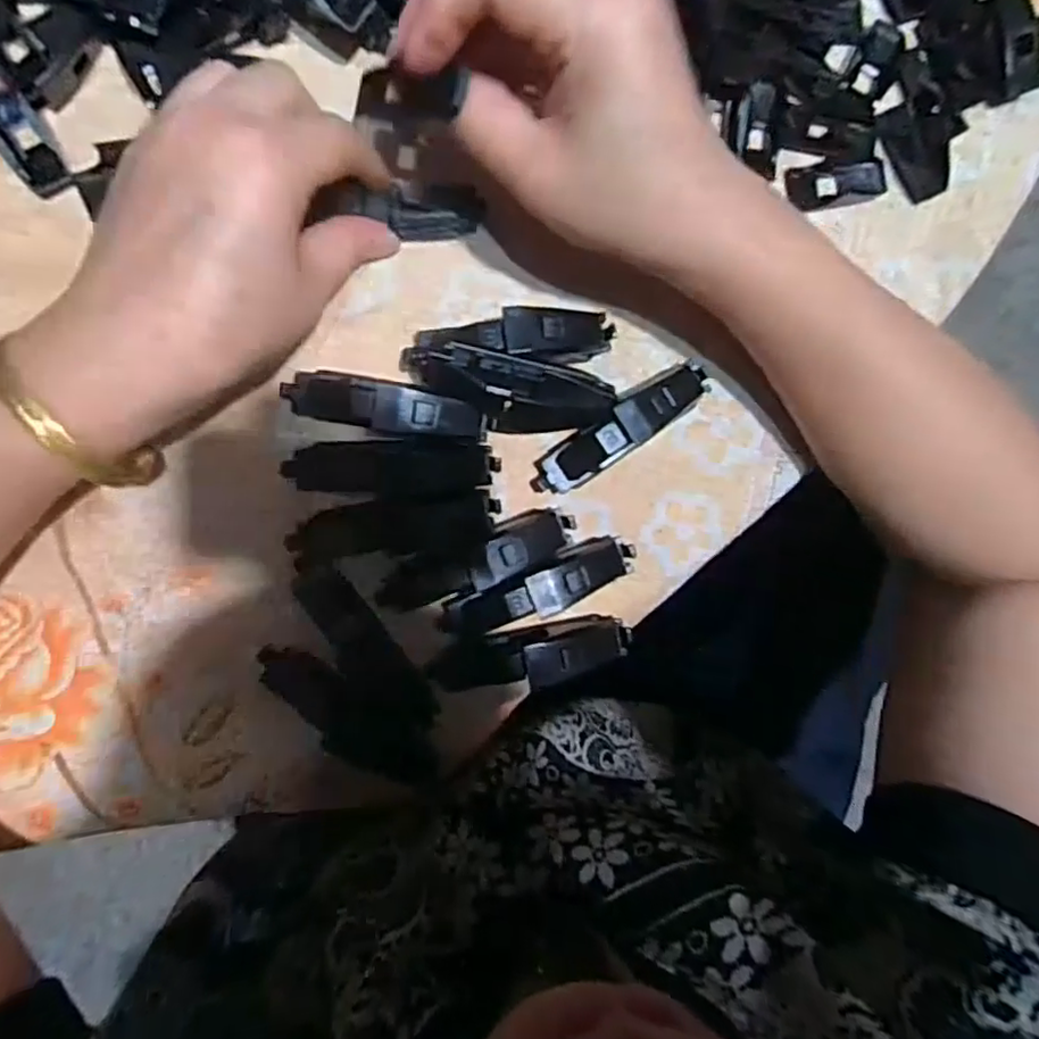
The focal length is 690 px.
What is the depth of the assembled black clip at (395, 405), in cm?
26.6
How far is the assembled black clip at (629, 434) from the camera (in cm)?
27.9
